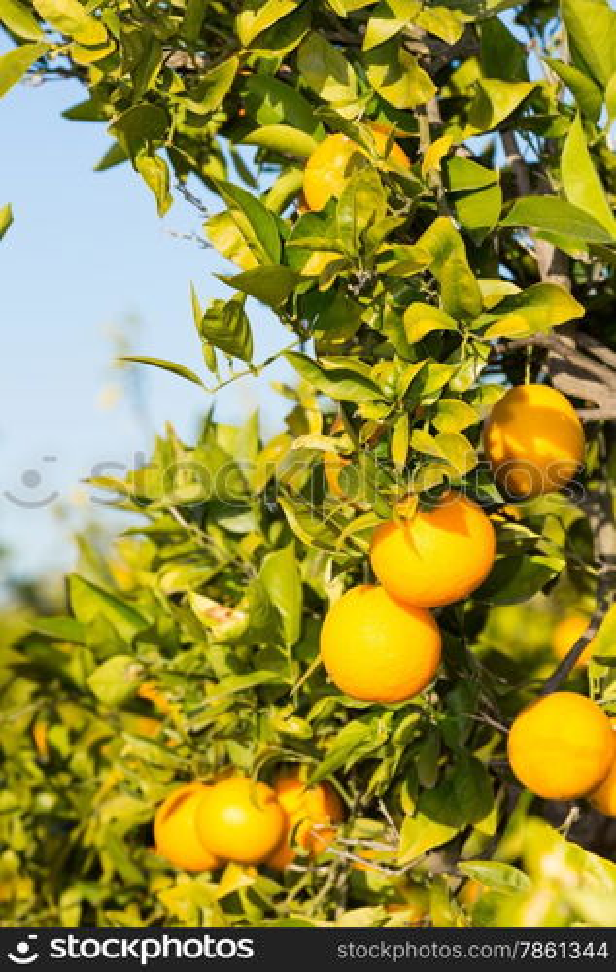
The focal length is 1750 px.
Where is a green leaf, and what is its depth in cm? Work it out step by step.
Location: (556, 218)
Edges: (512, 207), (611, 236)
Size in the image = √((611 − 512)² + (236 − 207)²) = 103 px
True size ≈ 6.1 cm
Distance from the camera = focal length × true size ÷ size in the image = 1750 × 6.1 ÷ 103 = 103.6 cm
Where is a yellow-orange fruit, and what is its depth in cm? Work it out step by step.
Location: (436, 553)
Edges: (377, 576), (492, 527)
Size in the image = √((492 − 377)² + (576 − 527)²) = 125 px
True size ≈ 7.4 cm
Distance from the camera = focal length × true size ÷ size in the image = 1750 × 7.4 ÷ 125 = 103.6 cm
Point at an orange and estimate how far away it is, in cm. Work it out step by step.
Location: (379, 646)
Edges: (325, 619), (434, 675)
Size in the image = √((434 − 325)² + (675 − 619)²) = 123 px
True size ≈ 7.5 cm
Distance from the camera = focal length × true size ÷ size in the image = 1750 × 7.5 ÷ 123 = 106.7 cm
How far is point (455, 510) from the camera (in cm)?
105.0
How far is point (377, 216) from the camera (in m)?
1.006
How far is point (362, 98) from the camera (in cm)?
109.8
